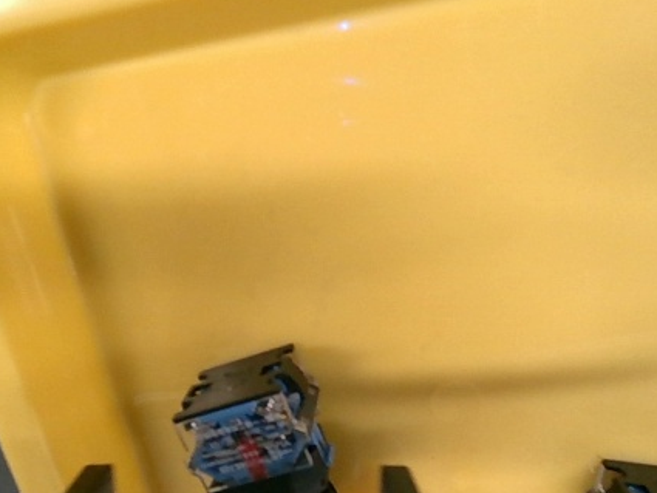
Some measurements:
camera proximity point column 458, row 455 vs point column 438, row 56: point column 438, row 56
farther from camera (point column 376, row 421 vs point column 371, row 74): point column 376, row 421
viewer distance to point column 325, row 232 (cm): 17.2
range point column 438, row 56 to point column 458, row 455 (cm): 12.1
